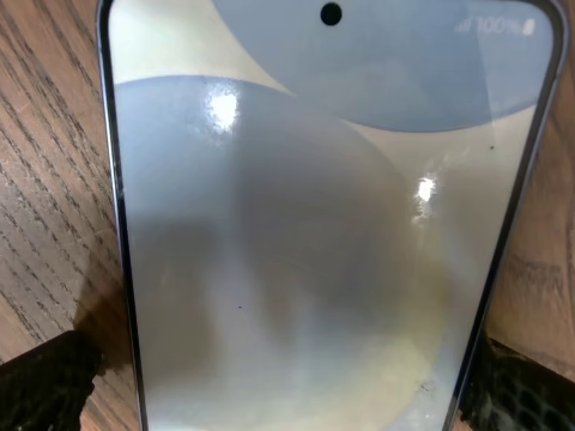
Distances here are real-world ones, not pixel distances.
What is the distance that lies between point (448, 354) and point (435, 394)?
0.011 metres

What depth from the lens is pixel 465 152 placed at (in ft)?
0.230

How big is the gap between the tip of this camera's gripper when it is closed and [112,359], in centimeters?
4.3

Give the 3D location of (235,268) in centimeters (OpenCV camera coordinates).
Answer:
(-1.1, 1.1, 7.9)

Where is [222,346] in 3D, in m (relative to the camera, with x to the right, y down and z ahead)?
(-0.015, 0.029, 0.086)

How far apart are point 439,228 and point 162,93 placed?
0.187ft

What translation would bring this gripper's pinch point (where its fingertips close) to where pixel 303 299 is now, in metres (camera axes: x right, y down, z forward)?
(0.006, -0.016, -0.014)

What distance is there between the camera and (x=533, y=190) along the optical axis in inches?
3.19

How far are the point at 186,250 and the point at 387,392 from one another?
5.6 cm

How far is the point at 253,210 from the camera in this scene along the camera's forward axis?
0.246ft

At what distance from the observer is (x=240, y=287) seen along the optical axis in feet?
0.265

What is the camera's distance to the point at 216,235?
77 millimetres

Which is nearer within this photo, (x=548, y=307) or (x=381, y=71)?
(x=381, y=71)

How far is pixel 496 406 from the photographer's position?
3.33 inches

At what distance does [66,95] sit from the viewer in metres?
0.075

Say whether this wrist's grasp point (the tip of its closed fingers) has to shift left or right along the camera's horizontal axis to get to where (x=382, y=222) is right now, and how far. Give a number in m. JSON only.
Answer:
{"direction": "right", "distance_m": 0.021}

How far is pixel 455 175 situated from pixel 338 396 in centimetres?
5.6

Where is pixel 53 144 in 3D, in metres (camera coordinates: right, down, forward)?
(-0.048, -0.015, 0.078)

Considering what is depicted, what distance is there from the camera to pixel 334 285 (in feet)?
0.263

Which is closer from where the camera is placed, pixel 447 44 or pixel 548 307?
pixel 447 44

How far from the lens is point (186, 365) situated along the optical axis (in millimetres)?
88

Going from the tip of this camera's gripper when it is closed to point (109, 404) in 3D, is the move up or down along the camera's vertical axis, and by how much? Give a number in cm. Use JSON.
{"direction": "down", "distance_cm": 1.8}

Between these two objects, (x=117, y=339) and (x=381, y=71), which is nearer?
(x=381, y=71)

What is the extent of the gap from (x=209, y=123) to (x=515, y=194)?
2.29 inches

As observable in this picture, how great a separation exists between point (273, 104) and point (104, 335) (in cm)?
7.1
